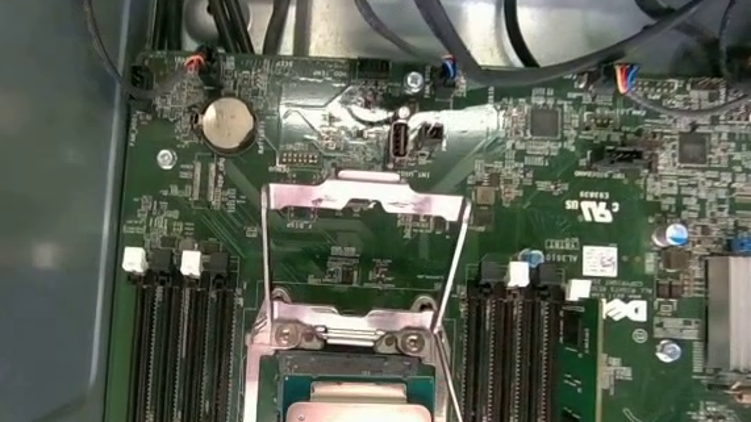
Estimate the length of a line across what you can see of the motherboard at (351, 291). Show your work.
Physical size: about 23.0 cm
Edge pixels: (117, 278), (738, 313)
Size in pixels = sqrt((738 - 117)^2 + (313 - 278)^2) = 622 px
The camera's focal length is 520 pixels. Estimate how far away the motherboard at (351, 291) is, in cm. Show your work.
Depth = focal length * physical size / size in pixels = 520 * 23.0 / 622 = 19.2 cm
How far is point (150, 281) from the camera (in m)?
0.19
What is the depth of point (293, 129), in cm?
20.4
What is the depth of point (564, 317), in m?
0.19
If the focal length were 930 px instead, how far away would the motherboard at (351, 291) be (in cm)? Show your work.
Depth = focal length * physical size / size in pixels = 930 * 23.0 / 622 = 34.4 cm
